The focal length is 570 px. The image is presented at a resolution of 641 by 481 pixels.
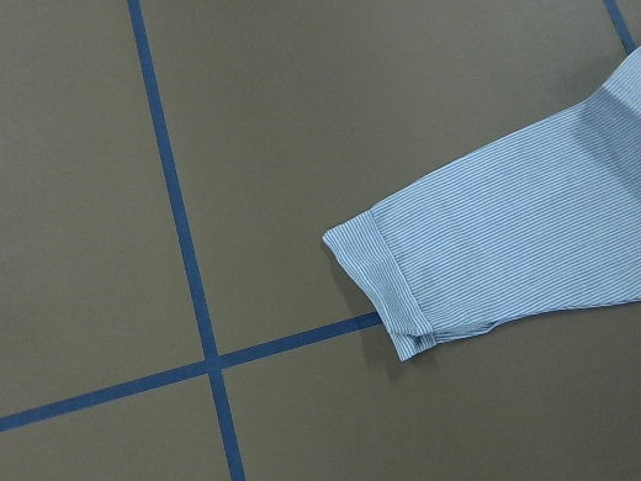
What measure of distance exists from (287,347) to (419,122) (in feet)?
0.687

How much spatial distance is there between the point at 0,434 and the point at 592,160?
497 millimetres

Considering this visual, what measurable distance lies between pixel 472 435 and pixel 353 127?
10.04 inches

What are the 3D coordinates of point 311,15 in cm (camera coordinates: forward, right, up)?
(49.3, -0.8, 19.4)

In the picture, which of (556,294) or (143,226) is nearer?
(556,294)

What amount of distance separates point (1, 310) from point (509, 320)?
386 mm

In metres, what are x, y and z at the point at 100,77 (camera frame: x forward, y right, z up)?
(0.487, -0.184, 0.137)

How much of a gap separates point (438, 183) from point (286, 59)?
6.51 inches

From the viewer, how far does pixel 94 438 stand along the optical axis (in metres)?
0.424

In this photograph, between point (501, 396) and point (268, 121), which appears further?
point (268, 121)

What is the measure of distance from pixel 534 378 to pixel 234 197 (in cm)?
26.7

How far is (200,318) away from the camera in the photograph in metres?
0.440

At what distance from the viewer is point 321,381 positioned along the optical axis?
42.7 cm

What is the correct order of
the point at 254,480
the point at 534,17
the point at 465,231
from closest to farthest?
the point at 254,480 → the point at 465,231 → the point at 534,17

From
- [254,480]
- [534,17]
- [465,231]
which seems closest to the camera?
[254,480]

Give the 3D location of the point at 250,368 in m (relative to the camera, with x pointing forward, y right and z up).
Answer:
(0.431, -0.052, -0.095)

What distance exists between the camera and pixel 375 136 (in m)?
0.467

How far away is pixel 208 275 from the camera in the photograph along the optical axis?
17.60 inches

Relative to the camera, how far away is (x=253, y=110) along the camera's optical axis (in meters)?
0.475

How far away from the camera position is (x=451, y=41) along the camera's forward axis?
48.3 cm

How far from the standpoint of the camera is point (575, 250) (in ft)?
1.443

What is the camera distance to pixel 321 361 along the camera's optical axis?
0.430 m

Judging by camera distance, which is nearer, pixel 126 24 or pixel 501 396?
pixel 501 396
